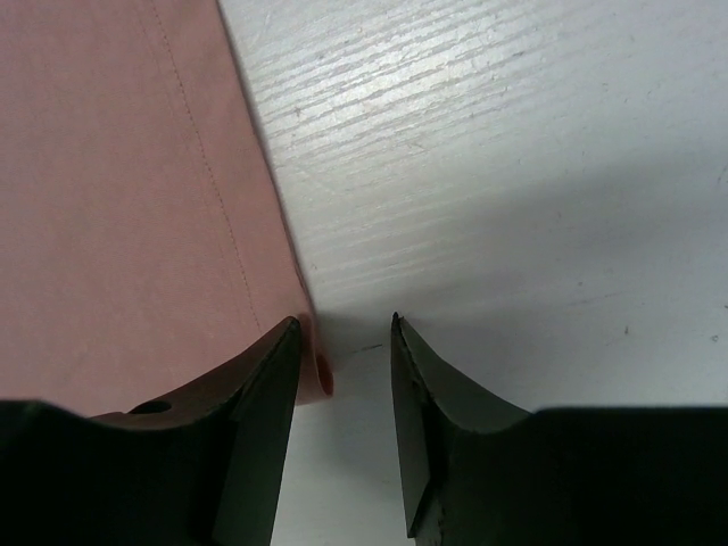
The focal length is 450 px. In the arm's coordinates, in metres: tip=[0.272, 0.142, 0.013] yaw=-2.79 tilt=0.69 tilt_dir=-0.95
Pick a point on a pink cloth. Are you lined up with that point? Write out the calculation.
Pink cloth: at (148, 266)
Spot straight below the gripper: (348, 325)
Error right in the picture ≈ -0.075 m
Error up in the picture ≈ 0.017 m
Picture right, in the arm's axes = (cos(yaw), sin(yaw)) = (cos(-2.79), sin(-2.79)) = (-0.939, -0.344)
Picture up, in the arm's axes = (-sin(yaw), cos(yaw)) = (0.344, -0.939)
Move = error right · picture right + error up · picture up = -0.075 · (-0.939, -0.344) + 0.017 · (0.344, -0.939) = (0.076, 0.010) m
Goal = tip + move = (0.272, 0.142) + (0.076, 0.010) = (0.348, 0.152) m
Length of the move = √(0.076² + 0.010²) = 0.077 m
Lined up (within 0.02 m)? 0.077 ≥ 0.02, so no
